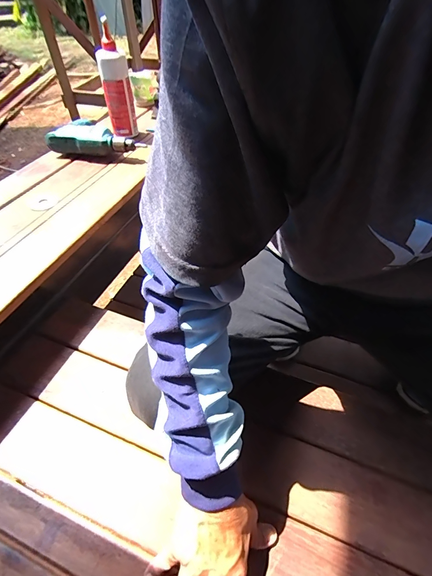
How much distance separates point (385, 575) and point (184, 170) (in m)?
0.463

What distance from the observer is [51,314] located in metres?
0.570

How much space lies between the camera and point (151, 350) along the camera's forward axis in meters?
0.288

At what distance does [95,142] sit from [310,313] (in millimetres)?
607

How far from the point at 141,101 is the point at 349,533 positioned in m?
1.135

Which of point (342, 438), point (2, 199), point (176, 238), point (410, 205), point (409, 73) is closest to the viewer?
point (409, 73)

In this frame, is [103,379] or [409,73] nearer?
[409,73]

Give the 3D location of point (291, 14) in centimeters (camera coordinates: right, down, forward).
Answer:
(2.9, -10.4, 11.7)

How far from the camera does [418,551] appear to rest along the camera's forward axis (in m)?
0.352

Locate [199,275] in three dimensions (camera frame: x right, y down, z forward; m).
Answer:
(-0.012, -0.009, 0.215)

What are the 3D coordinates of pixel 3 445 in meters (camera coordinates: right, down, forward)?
(-0.294, 0.218, 0.427)

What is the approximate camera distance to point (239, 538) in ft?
0.996

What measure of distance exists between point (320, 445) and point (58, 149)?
2.693ft

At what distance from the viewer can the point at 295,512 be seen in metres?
0.378

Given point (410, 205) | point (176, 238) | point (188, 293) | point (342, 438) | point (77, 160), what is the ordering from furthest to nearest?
point (77, 160)
point (342, 438)
point (188, 293)
point (176, 238)
point (410, 205)

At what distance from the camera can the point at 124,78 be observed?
28.43 inches

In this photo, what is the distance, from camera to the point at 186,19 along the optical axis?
13.8 centimetres

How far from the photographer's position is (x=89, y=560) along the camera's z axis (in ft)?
1.123

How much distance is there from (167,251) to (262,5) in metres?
0.138

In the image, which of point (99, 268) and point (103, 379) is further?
point (99, 268)

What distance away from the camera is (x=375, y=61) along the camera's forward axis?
0.423 feet

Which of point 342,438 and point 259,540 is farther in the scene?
point 342,438

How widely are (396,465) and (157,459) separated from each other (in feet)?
1.041
